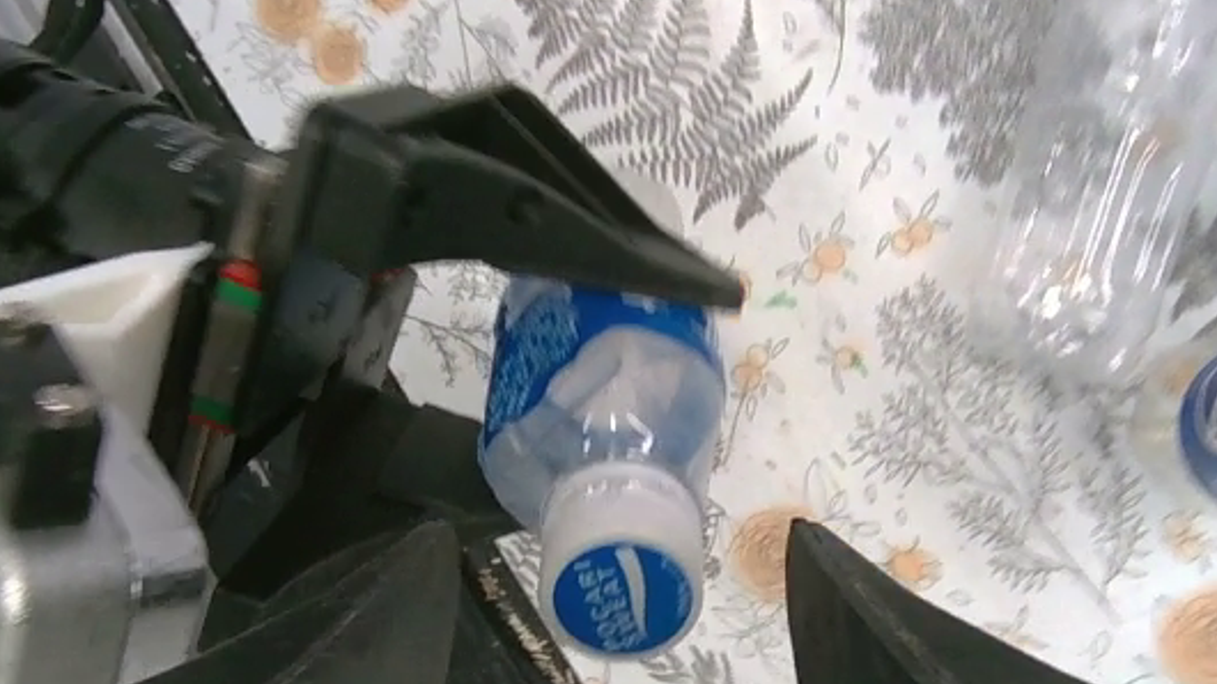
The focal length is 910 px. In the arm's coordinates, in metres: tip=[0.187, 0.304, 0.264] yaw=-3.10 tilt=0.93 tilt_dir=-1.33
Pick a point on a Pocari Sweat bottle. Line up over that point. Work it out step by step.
Pocari Sweat bottle: pixel (607, 398)
Where the gripper would land: (632, 538)
Gap right in the picture ≈ -0.014 m
Gap up in the picture ≈ 0.026 m
Picture right, in the arm's axes = (cos(yaw), sin(yaw)) = (cos(-3.10), sin(-3.10)) = (-0.999, -0.042)
Picture up, in the arm's axes = (-sin(yaw), cos(yaw)) = (0.042, -0.999)
Move = gap right × picture right + gap up × picture up = -0.014 × (-0.999, -0.042) + 0.026 × (0.042, -0.999) = (0.015, -0.025) m
New position = tip + move = (0.187, 0.304) + (0.015, -0.025) = (0.202, 0.279) m
Length of the move = √(0.015² + (-0.025)²) = 0.029 m
Lined up to begin with (within 0.02 m)? 0.029 ≥ 0.02, so no
